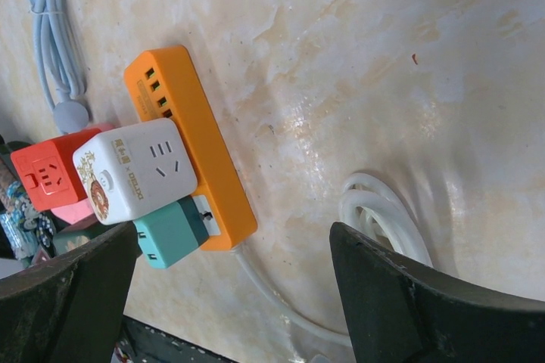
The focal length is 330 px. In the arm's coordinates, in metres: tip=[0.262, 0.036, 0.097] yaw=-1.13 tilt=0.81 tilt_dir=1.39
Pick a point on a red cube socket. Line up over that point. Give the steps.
Red cube socket: at (43, 162)
Spot straight below the gripper: (323, 173)
Gap right in the picture ~ -0.220 m
Gap up in the picture ~ -0.022 m, ignoring height (the point only appears above the landing spot because of the viewpoint)
Picture right, in the arm's axes = (cos(yaw), sin(yaw)) = (cos(-1.13), sin(-1.13)) = (0.427, -0.904)
Picture up, in the arm's axes = (-sin(yaw), cos(yaw)) = (0.904, 0.427)
Move = gap right * picture right + gap up * picture up = -0.220 * (0.427, -0.904) + (-0.022) * (0.904, 0.427) = (-0.114, 0.189) m
New position = tip + move = (0.262, 0.036) + (-0.114, 0.189) = (0.148, 0.225) m
Length of the move = sqrt((-0.114)**2 + 0.189**2) = 0.221 m
Lined up before the move (within 0.02 m)? 0.221 >= 0.02, so no
